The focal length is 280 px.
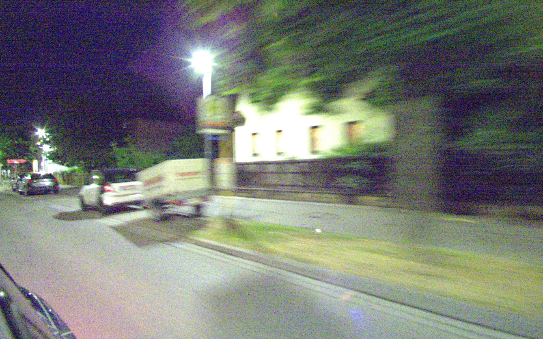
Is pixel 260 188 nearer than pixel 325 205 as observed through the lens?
No

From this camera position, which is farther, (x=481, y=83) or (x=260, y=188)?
(x=260, y=188)

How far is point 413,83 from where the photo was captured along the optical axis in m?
3.73

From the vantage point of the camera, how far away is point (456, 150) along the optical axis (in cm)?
709

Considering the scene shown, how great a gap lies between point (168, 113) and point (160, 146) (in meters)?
4.25

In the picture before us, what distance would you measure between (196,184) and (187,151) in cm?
1361

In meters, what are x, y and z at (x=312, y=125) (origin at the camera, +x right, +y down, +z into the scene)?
(2.18, -2.01, 13.61)

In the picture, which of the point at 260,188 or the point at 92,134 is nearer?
the point at 260,188

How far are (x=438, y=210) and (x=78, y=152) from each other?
27273mm

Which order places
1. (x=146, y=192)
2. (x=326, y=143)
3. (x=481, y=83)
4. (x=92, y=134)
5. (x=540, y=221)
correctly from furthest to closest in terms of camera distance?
(x=92, y=134) → (x=326, y=143) → (x=146, y=192) → (x=540, y=221) → (x=481, y=83)

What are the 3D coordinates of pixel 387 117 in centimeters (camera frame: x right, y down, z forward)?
(480, -198, 1127)

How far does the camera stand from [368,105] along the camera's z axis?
6.33m

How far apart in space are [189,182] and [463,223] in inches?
260

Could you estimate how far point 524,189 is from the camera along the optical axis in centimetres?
615

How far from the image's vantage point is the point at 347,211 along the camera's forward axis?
26.1ft

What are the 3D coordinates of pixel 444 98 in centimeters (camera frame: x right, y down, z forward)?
(580, -223, 923)

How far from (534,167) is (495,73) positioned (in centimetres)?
359

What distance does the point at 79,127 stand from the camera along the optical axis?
24.7 m

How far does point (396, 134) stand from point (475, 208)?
5.54 metres

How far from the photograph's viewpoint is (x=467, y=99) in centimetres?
840

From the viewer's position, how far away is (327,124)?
1309 cm

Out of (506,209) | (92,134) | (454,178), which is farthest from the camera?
(92,134)

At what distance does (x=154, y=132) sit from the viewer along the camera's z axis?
3102 cm
